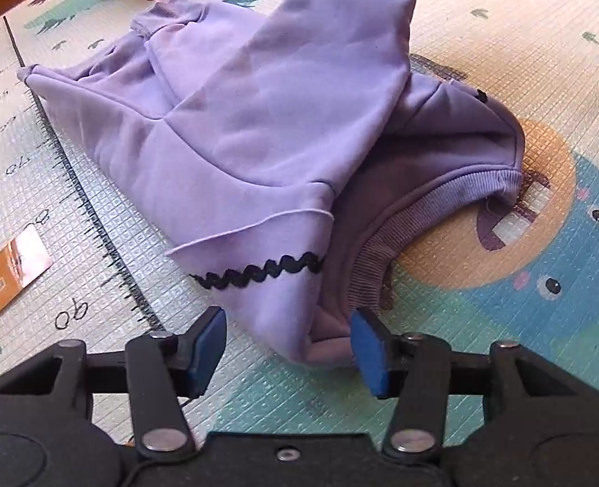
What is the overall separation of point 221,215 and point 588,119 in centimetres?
29.5

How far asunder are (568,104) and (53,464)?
15.04 inches

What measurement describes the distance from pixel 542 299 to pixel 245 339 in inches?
6.45

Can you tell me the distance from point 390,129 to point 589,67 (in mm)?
252

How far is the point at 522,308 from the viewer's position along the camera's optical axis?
202 millimetres

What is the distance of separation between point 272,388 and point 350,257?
8.1 cm

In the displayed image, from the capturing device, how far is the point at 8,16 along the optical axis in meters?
0.672

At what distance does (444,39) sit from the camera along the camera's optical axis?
35.0 centimetres

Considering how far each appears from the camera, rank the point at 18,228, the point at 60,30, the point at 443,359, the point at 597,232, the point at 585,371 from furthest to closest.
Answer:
the point at 60,30, the point at 18,228, the point at 597,232, the point at 585,371, the point at 443,359

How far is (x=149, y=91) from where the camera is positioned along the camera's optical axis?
0.334 m

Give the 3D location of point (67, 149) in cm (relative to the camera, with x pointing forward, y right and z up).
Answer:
(33.1, -21.0, 8.3)

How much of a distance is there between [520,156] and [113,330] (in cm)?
27.7

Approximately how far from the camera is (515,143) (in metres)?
0.248

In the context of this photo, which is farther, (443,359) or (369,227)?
(369,227)

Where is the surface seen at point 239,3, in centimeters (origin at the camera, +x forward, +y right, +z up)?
(44.7, -7.2, 29.1)

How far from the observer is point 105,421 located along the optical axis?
0.194 m

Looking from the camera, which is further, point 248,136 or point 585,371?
point 248,136

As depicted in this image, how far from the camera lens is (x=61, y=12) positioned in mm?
576

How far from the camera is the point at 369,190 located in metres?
0.245

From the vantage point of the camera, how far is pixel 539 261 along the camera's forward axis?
0.707 feet

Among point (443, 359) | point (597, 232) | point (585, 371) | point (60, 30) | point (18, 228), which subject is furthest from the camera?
point (60, 30)

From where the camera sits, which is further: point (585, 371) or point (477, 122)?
point (477, 122)

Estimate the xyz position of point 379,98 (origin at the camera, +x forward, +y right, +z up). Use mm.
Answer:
(234, 48, 85)
